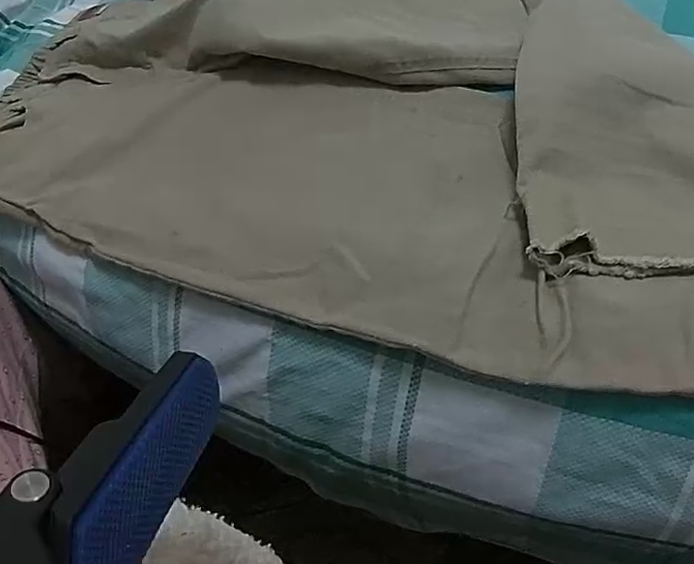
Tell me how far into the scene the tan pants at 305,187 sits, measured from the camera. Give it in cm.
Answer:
40.9
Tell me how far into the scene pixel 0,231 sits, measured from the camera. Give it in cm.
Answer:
48.6
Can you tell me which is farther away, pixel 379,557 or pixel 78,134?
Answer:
pixel 379,557
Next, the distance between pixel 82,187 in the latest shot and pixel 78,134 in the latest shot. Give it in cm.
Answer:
7.7
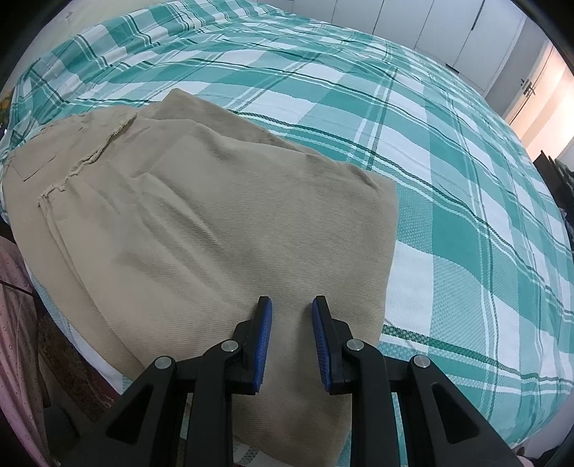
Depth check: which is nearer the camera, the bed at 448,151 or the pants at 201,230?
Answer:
pants
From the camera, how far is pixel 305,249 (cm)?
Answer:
13.8
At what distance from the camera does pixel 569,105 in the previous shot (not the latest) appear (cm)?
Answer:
34.7
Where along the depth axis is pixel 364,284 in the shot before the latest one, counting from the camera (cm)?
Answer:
33.9
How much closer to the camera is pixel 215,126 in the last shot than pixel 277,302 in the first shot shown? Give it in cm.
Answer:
16.3
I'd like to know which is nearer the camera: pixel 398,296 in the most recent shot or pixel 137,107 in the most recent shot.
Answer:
pixel 398,296 in the most recent shot
